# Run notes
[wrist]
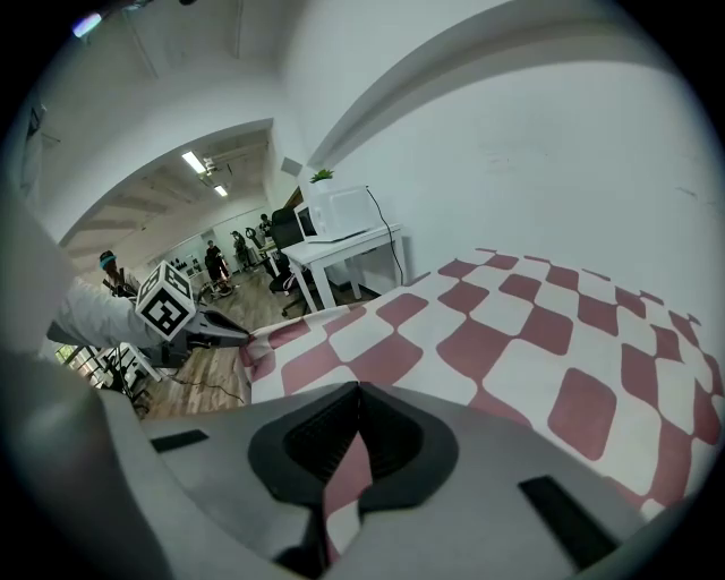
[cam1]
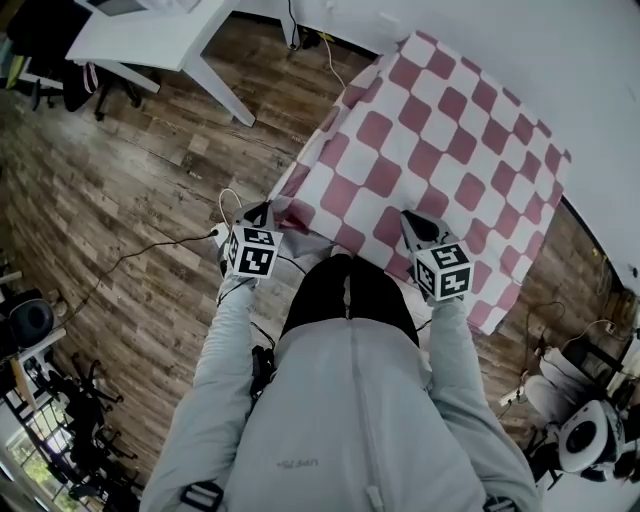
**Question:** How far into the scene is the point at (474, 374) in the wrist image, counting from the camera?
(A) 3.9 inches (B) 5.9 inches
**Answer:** B

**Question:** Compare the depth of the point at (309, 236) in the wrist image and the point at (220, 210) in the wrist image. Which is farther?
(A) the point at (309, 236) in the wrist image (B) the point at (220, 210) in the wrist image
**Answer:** B

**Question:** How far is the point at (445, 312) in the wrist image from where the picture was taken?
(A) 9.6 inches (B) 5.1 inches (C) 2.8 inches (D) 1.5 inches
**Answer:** A

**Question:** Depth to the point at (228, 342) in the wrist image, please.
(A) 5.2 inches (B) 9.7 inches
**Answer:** B

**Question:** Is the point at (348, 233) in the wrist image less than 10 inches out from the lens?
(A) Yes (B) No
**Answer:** B

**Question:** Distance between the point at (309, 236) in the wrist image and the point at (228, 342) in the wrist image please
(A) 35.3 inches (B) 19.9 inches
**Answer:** A

